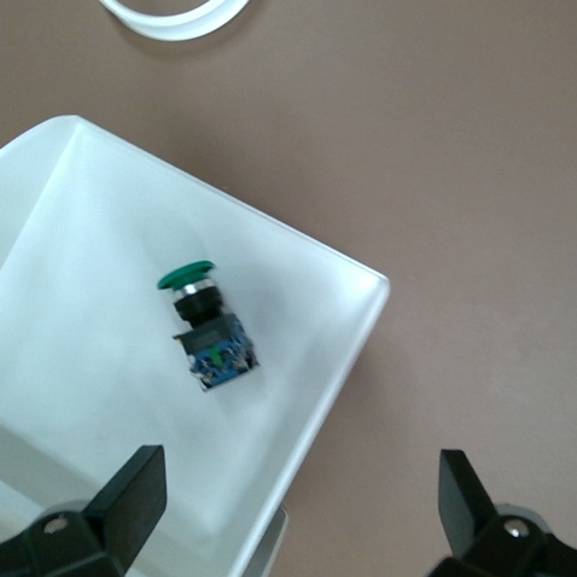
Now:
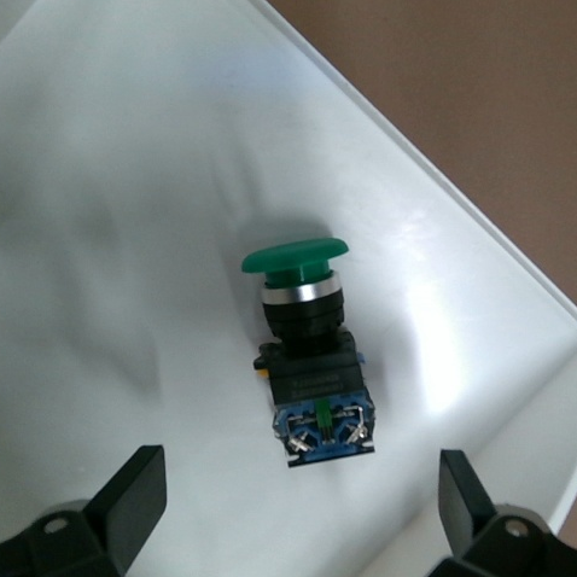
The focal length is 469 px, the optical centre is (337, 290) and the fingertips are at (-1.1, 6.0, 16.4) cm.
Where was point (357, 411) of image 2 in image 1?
[234, 350]
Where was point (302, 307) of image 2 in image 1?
[189, 298]
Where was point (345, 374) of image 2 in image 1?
[220, 329]
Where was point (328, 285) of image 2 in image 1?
[203, 283]
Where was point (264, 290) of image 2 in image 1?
[172, 295]
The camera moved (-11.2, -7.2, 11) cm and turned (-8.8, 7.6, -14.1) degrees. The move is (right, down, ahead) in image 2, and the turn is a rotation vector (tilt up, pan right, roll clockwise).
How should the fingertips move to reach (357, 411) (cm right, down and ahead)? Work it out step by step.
Match in image 1: (234, 350)
Lens distortion: small
Without the rotation = (234, 350) rotated by (8.8, -7.6, 14.1) degrees = (164, 244)
Shift in x = 164 − 357 = -193 px
Pixels from centre = 164 − 337 = -173 px
Depth = (focal length × move right − pixels from centre × move ahead) ÷ shift = (469 × (-11.2) − (-173) × 11) ÷ (-193) = (-5252.8 − (-1903)) ÷ (-193) = -3349.8 ÷ (-193) = 17.4 cm
Right of the camera = (x − centre x) × depth ÷ focal length = (357 − 337) × 17.4 ÷ 469 = 0.7 cm
Down from the camera = (y − centre y) × depth ÷ focal length = (411 − 290) × 17.4 ÷ 469 = 4.5 cm
Offset = (right, down, depth) − fingertips = (0.7, 4.5, 17.4) − (-1.1, 6.0, 16.4) = (1.8, -1.5, 1.0) cm
Between the fingers? maybe
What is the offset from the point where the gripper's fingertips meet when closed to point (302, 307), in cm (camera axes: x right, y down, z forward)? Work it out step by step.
Match in image 1: (189, 298)
Lens distortion: small
Without the rotation = (189, 298) rotated by (8.8, -7.6, 14.1) degrees = (127, 178)
Shift in x = 127 − 302 = -175 px
Pixels from centre = 127 − 337 = -210 px
Depth = (focal length × move right − pixels from centre × move ahead) ÷ shift = (469 × (-11.2) − (-210) × 11) ÷ (-175) = (-5252.8 − (-2310)) ÷ (-175) = -2942.8 ÷ (-175) = 16.8 cm
Right of the camera = (x − centre x) × depth ÷ focal length = (302 − 337) × 16.8 ÷ 469 = -1.3 cm
Down from the camera = (y − centre y) × depth ÷ focal length = (307 − 290) × 16.8 ÷ 469 = 0.6 cm
Offset = (right, down, depth) − fingertips = (-1.3, 0.6, 16.8) − (-1.1, 6.0, 16.4) = (-0.2, -5.4, 0.4) cm
Between the fingers? no
